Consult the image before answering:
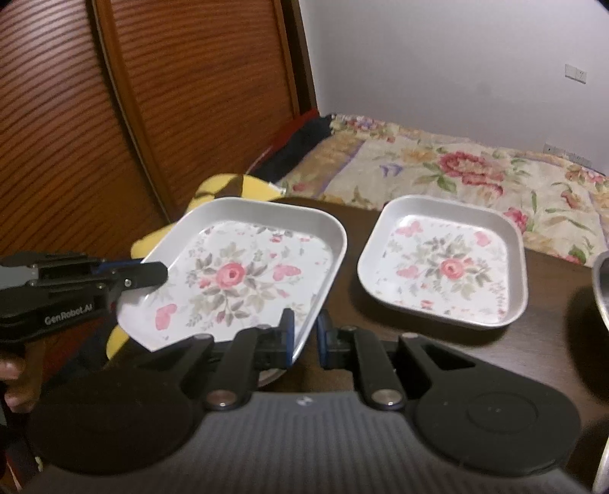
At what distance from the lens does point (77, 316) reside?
0.116 metres

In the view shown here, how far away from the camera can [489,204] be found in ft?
2.321

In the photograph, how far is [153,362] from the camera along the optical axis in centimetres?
7.1

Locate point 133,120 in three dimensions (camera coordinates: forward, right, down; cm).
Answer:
(54.9, -42.8, -32.0)

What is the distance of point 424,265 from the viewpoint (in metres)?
0.244

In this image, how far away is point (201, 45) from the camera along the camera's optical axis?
0.628 m

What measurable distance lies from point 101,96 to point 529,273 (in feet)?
2.818

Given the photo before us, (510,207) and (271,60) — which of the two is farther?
(271,60)

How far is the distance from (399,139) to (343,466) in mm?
1235

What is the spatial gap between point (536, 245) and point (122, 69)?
3.746 feet

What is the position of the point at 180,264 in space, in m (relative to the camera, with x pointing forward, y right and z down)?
(0.201, -0.096, 0.011)

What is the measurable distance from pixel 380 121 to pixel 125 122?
109.2 cm

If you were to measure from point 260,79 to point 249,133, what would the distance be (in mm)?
215

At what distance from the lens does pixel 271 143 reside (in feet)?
3.446

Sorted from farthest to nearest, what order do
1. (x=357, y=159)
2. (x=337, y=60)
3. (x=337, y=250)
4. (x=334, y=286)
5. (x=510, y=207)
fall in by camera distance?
(x=337, y=60), (x=357, y=159), (x=510, y=207), (x=334, y=286), (x=337, y=250)

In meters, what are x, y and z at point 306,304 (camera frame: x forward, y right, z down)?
(0.165, 0.000, 0.033)

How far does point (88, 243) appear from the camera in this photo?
0.560 meters

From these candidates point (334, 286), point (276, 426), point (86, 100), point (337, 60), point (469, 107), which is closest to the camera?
point (276, 426)

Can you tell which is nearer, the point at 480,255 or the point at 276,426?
the point at 276,426

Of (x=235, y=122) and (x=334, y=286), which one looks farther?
(x=235, y=122)

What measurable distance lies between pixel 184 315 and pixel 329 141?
1034 millimetres

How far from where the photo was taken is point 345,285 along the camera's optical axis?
24.8 centimetres

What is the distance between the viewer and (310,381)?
186mm
